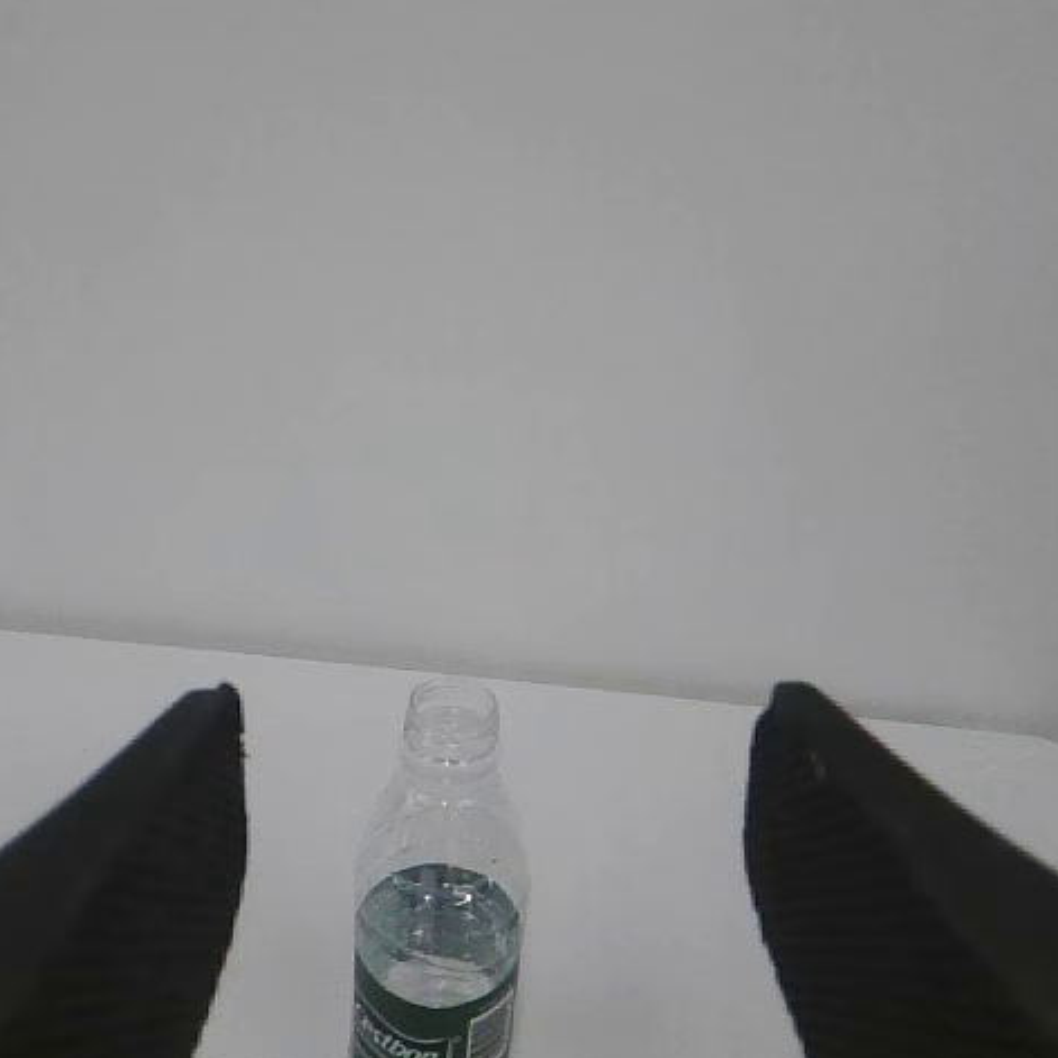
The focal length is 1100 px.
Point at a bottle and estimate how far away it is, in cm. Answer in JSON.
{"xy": [440, 895], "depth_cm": 34.3}
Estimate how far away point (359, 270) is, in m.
0.564
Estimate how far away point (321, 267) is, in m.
0.565
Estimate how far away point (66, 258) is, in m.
0.576
